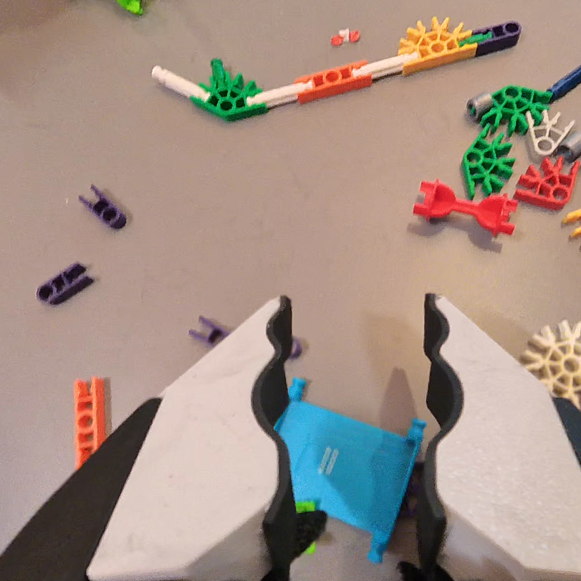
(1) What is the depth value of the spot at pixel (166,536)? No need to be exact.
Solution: About 7 centimeters from the camera.
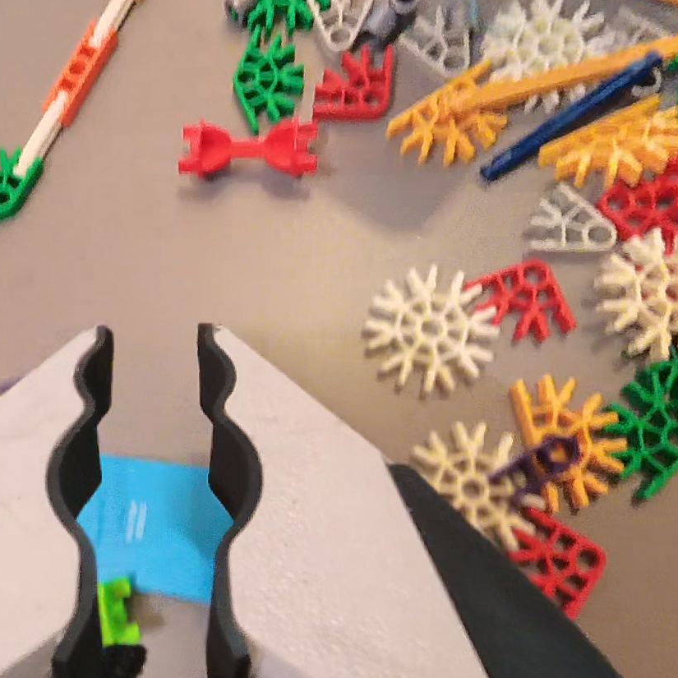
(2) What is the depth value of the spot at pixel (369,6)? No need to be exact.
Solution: About 24 centimeters from the camera.
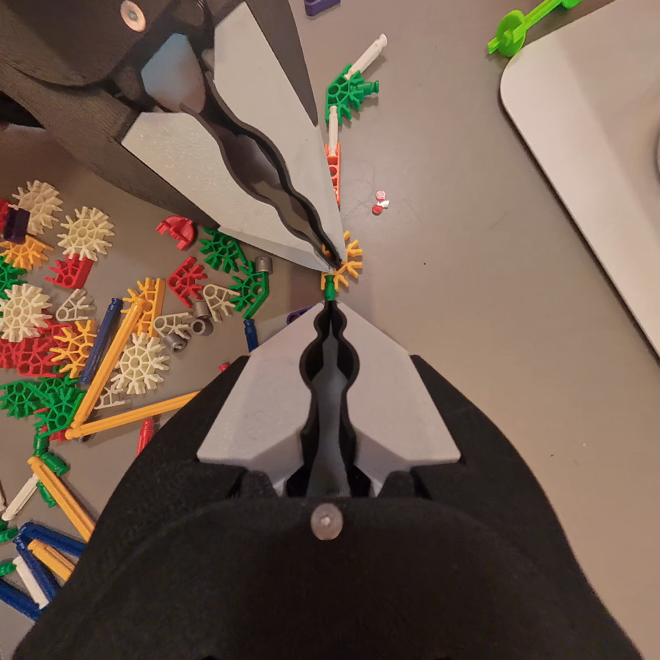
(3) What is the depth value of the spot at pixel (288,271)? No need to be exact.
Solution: About 17 centimeters from the camera.
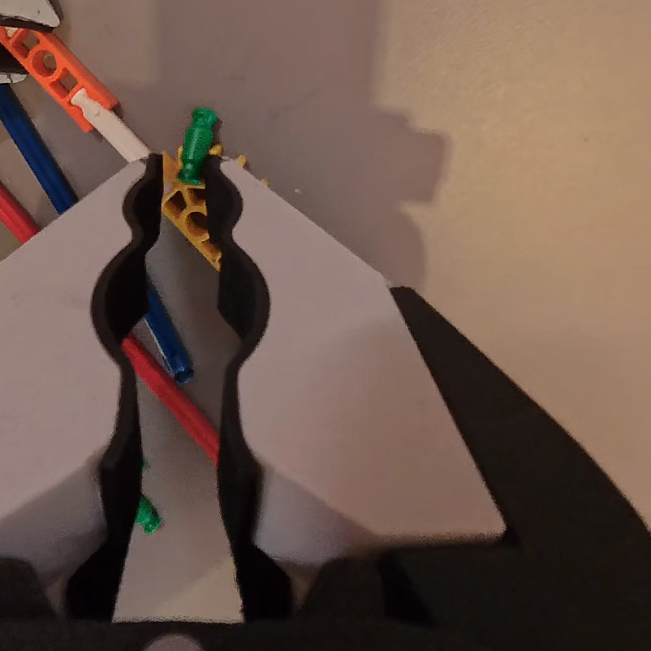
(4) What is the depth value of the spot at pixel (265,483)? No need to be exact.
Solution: About 7 centimeters from the camera.
